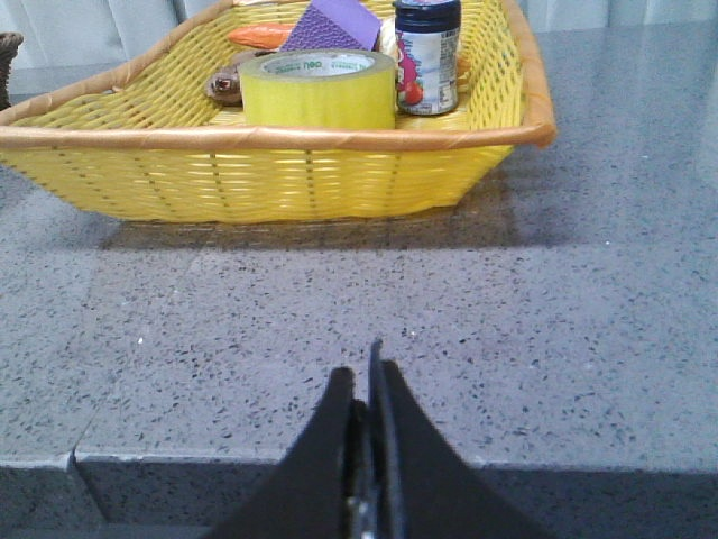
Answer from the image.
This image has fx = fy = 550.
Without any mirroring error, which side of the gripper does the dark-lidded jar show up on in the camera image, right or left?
right
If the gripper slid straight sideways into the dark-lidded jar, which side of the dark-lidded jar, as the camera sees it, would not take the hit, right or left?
right
